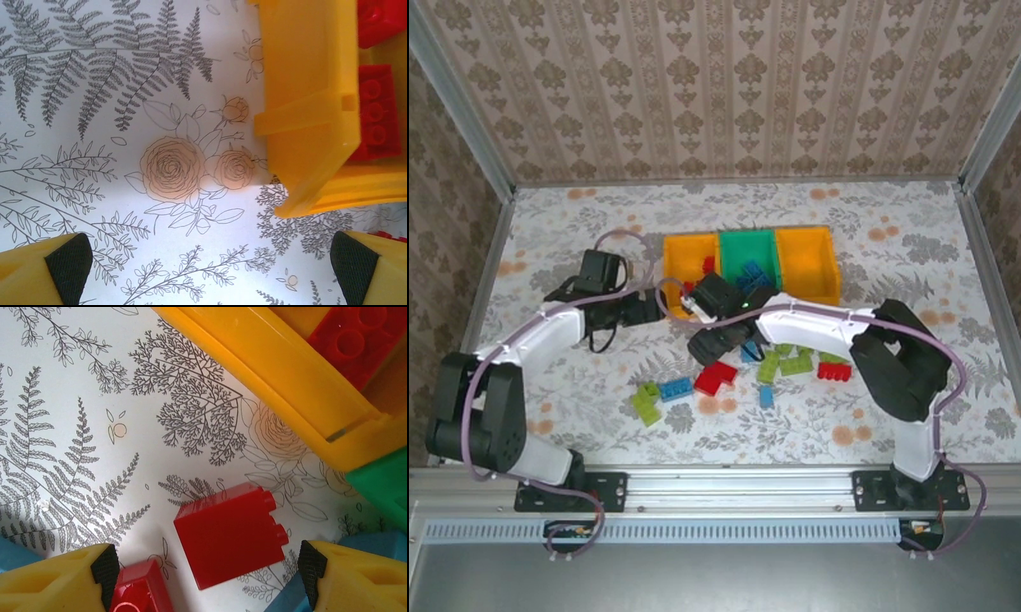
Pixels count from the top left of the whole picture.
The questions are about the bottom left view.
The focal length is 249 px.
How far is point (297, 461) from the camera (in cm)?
13.3
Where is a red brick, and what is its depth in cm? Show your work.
Pixel: (232, 536)
Edges: (184, 550), (273, 518)
Span in pixels = sqrt((273 - 184)**2 + (550 - 518)**2) = 95 px
Real span ~ 3.9 cm
Depth = focal length * real span / span in pixels = 249 * 3.9 / 95 = 10.2 cm
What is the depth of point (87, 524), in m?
0.134
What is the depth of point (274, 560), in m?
0.102
